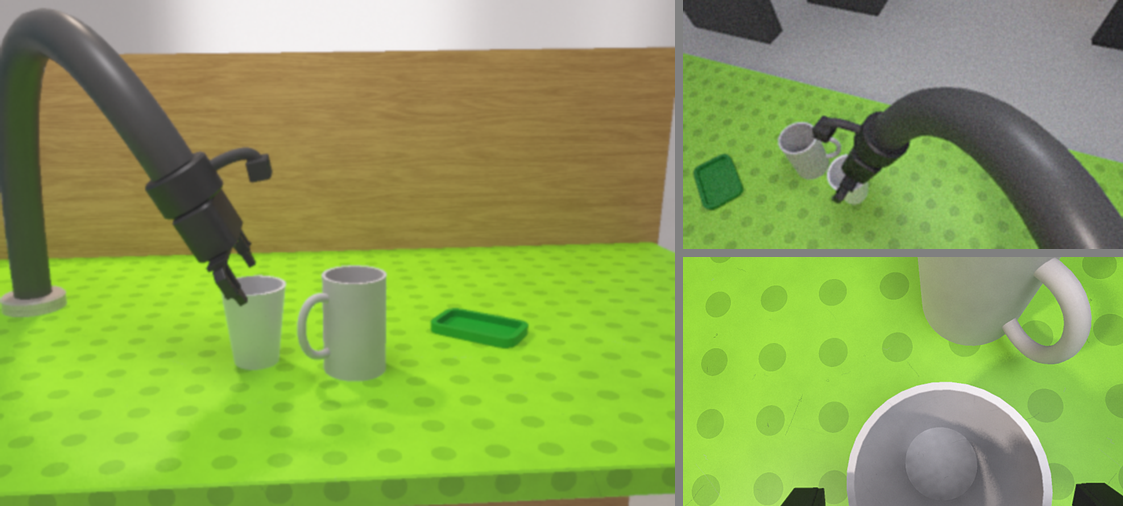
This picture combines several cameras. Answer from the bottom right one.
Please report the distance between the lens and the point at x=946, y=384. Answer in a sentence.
The z-distance from the camera to the point at x=946, y=384 is 12.1 cm.
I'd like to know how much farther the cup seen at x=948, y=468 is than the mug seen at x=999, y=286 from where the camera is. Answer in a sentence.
Along the optical axis, the cup seen at x=948, y=468 is offset behind the mug seen at x=999, y=286 by 6.7 cm.
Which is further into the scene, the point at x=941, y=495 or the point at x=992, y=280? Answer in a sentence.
Given the point at x=941, y=495 and the point at x=992, y=280, the farther one from the lens is the point at x=941, y=495.
